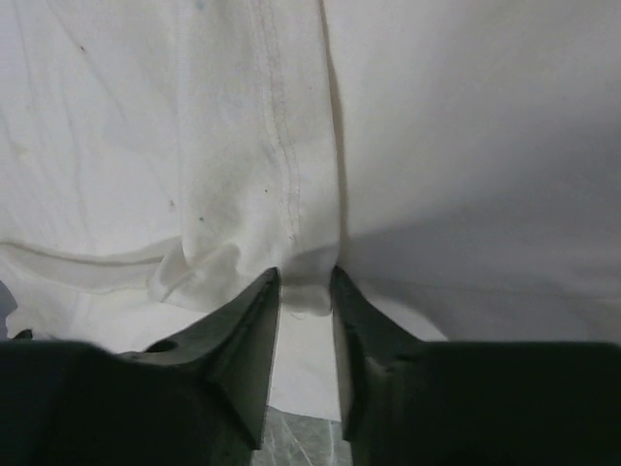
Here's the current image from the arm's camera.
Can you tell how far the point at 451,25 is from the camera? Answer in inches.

3.7

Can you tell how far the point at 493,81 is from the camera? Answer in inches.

3.8

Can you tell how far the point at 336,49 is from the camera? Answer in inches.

4.3

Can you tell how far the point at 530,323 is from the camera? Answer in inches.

4.8

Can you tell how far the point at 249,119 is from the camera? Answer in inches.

5.1

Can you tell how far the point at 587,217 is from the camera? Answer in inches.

3.9

